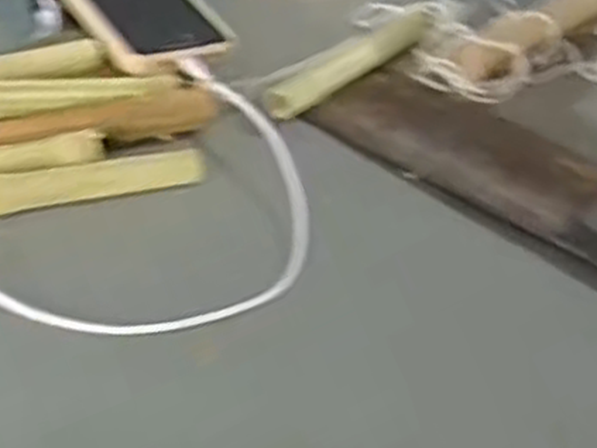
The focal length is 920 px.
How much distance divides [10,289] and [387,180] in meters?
0.225

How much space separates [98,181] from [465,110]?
25.1 cm

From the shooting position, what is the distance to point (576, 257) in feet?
1.664

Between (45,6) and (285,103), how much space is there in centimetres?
18.5

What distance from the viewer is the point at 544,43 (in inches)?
26.75

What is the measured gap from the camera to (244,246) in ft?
1.600

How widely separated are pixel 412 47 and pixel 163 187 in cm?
25.1

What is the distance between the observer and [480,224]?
0.526 m

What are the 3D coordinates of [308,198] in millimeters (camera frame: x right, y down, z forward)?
(5, -14, 512)

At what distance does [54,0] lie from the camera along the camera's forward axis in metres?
0.610

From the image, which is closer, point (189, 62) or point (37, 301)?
point (37, 301)

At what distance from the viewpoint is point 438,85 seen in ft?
2.099

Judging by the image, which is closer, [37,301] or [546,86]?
[37,301]

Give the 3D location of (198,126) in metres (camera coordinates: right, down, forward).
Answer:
(-0.060, -0.058, 0.545)

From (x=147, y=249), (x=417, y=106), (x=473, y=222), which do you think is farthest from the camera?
(x=417, y=106)

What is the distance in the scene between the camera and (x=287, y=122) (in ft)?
1.889

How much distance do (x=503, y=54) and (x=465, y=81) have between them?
0.119ft

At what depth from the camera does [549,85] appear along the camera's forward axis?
0.656 metres

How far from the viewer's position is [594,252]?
509 millimetres

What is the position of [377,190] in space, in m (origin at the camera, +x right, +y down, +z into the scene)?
(0.045, -0.019, 0.538)

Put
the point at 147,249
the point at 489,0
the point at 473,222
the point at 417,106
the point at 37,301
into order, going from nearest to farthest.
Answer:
1. the point at 37,301
2. the point at 147,249
3. the point at 473,222
4. the point at 417,106
5. the point at 489,0

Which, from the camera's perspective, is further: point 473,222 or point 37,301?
point 473,222

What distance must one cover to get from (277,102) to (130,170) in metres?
0.108
